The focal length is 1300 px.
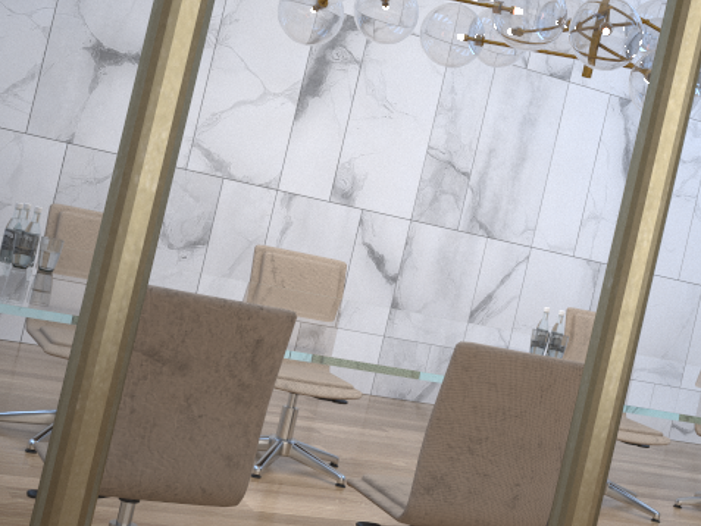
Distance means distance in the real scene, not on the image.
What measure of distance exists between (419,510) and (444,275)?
5419 mm

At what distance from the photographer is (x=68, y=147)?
818 centimetres

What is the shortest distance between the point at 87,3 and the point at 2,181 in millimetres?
1191

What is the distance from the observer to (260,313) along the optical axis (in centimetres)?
354

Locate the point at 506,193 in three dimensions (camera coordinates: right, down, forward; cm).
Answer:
(113, -50, 936)

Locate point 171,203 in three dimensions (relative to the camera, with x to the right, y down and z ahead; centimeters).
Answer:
(-113, -38, 846)

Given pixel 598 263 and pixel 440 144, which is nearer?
pixel 440 144

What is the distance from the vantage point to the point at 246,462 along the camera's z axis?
3668 mm

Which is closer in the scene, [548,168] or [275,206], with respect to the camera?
[275,206]

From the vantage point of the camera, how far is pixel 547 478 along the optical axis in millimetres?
4045

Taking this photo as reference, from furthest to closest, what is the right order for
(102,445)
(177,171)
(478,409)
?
(177,171) > (478,409) > (102,445)

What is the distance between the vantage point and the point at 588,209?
9634 millimetres

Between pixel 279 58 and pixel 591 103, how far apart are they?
8.00 ft

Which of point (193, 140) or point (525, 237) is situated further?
point (525, 237)

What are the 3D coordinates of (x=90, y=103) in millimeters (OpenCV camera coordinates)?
(-1587, -985, 8188)

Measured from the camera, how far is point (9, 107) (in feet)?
26.3

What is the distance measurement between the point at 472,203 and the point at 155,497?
5.93 m

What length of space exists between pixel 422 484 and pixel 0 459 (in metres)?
2.19

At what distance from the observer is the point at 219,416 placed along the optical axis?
11.8 ft

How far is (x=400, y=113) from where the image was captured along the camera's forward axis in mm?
8966

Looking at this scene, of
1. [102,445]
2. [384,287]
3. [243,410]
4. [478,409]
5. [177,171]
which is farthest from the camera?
[384,287]

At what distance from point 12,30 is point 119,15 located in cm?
64

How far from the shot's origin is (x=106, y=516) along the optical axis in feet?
16.1
